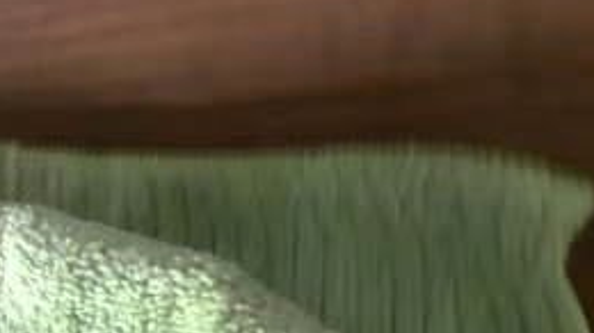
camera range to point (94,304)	13.8 centimetres
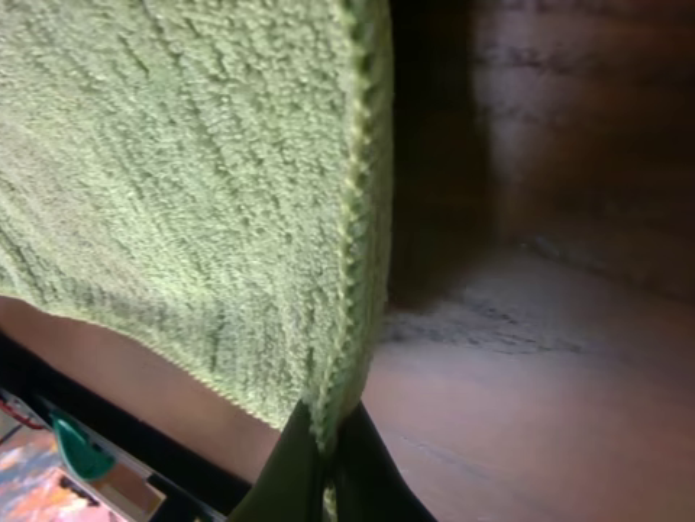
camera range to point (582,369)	7.7 centimetres
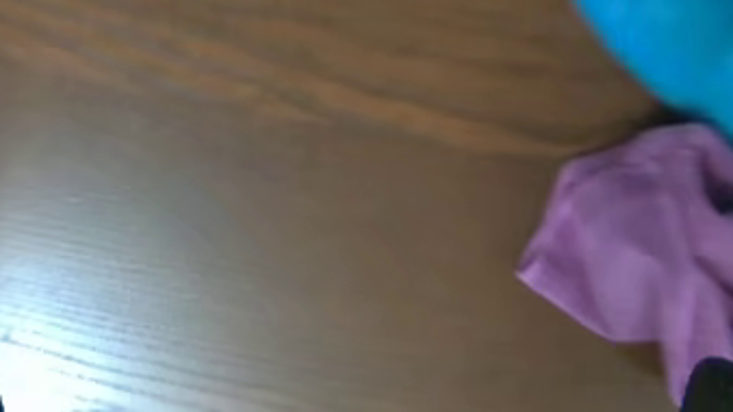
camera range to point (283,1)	37.1 centimetres
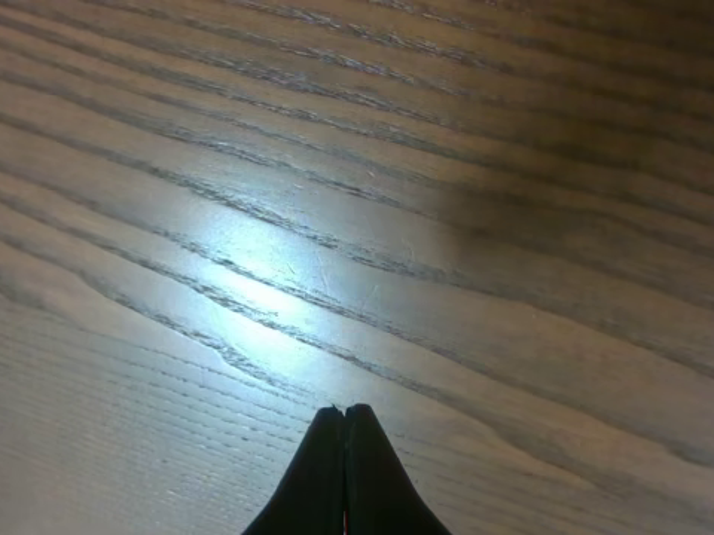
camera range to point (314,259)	13.1 centimetres
